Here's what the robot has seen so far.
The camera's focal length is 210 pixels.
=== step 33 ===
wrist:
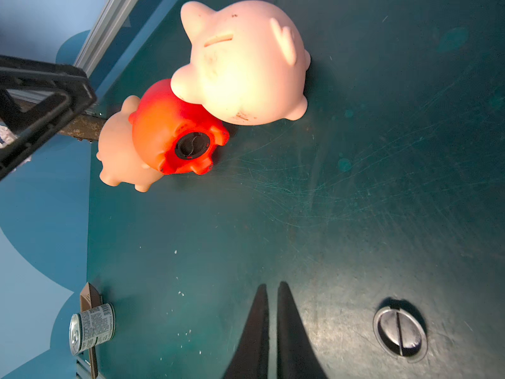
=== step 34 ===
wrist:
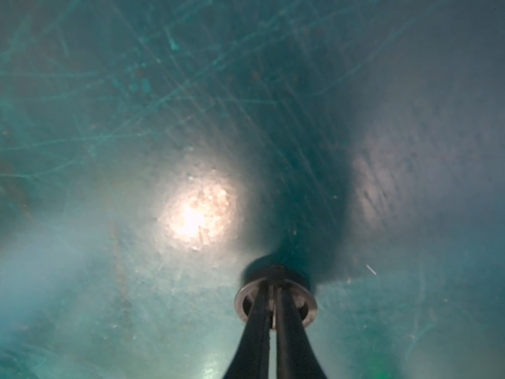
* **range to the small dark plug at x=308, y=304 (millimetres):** 93
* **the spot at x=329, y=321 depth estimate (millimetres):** 103
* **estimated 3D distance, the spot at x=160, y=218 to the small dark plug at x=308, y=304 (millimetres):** 71
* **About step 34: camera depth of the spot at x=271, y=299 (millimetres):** 92
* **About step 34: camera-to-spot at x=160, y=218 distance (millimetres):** 87
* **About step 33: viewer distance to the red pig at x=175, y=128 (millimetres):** 251
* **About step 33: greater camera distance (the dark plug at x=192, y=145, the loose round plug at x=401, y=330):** dark plug
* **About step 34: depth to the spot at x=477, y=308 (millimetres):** 88
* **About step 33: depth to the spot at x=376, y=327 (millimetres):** 170
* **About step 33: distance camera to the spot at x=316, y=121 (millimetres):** 219
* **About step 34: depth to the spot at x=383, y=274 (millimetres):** 86
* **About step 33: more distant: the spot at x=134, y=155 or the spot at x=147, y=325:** spot at x=147, y=325
